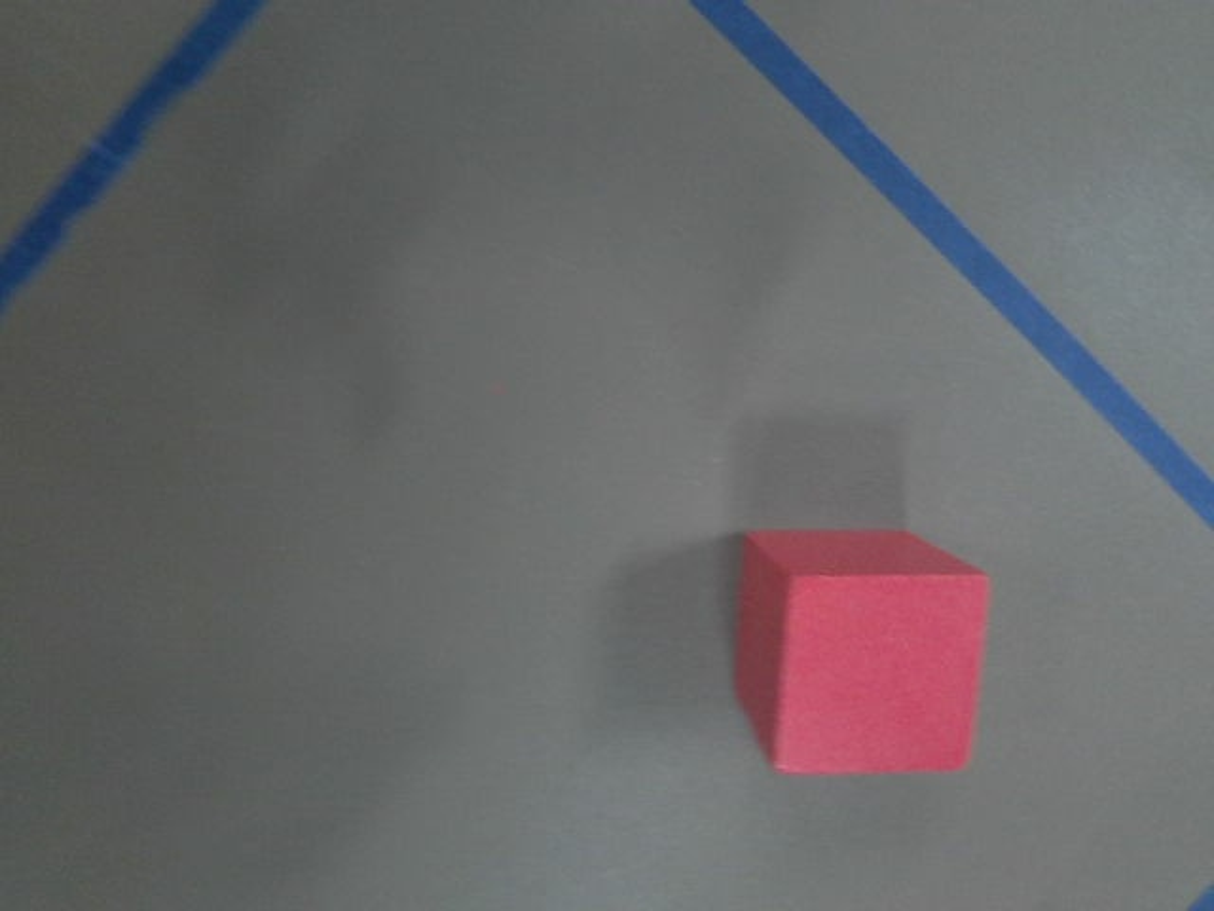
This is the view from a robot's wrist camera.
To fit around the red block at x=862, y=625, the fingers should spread 6.1 cm.
